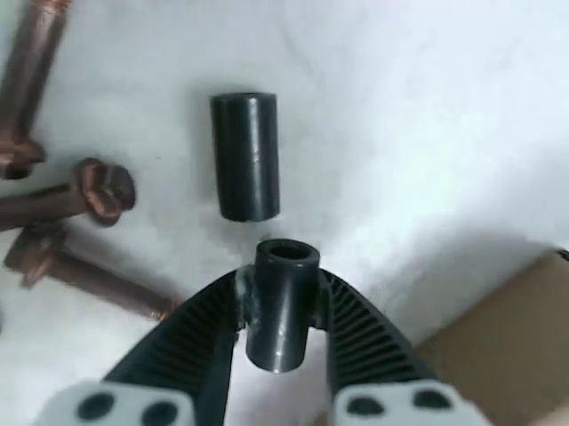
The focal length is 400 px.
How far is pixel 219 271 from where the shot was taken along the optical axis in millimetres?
136

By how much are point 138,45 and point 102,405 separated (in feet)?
0.294

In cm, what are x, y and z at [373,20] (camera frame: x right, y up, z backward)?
(2.2, 5.3, -11.0)

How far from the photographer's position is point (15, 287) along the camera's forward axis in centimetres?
13.6

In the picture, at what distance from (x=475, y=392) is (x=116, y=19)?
144 mm

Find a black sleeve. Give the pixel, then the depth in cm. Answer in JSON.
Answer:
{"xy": [284, 313], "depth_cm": 11.4}

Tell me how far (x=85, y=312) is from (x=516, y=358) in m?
0.138

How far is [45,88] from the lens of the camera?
0.113 meters

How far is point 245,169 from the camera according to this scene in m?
0.109

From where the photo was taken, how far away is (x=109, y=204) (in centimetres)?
11.2

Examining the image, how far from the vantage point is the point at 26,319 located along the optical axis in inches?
5.53

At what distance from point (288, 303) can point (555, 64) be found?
0.337 ft

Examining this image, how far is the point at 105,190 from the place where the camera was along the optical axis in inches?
4.40

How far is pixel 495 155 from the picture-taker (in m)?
0.125

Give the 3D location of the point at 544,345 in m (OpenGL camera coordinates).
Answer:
(0.069, -0.037, -0.111)
